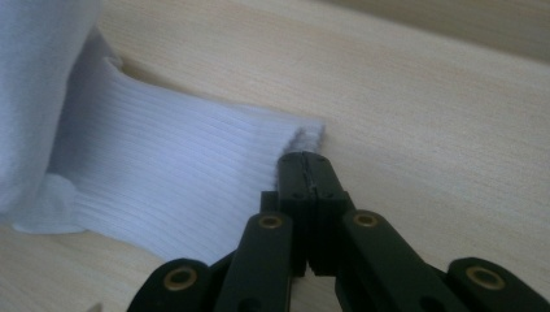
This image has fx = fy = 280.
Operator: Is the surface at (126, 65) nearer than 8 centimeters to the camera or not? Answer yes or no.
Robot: No
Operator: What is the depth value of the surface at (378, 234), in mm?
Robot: I'd estimate 64 millimeters.
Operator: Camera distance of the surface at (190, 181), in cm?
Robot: 11.1 centimeters, roughly.
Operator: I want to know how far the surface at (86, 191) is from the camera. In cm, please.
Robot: It's about 12.9 centimeters away.
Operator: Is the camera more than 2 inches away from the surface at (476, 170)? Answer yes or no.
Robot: Yes
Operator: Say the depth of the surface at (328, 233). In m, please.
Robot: Maybe 0.074 meters.
